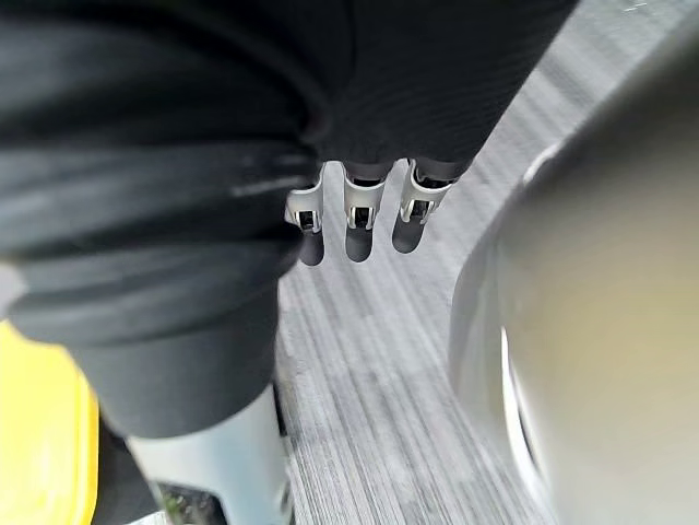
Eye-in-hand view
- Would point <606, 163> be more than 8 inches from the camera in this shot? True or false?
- False.
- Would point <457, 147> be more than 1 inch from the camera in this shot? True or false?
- True.
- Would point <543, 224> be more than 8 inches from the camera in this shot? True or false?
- False.
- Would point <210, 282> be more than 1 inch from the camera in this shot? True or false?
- True.
